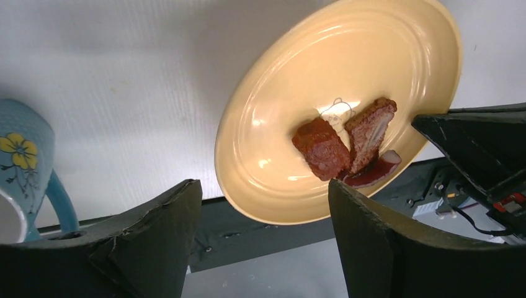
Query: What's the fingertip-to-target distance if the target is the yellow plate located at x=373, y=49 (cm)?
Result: About 12.6 cm.
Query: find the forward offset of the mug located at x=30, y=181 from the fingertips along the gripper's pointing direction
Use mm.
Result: 7 mm more.
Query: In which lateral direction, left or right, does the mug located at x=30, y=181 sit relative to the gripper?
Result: From what I can see, left.
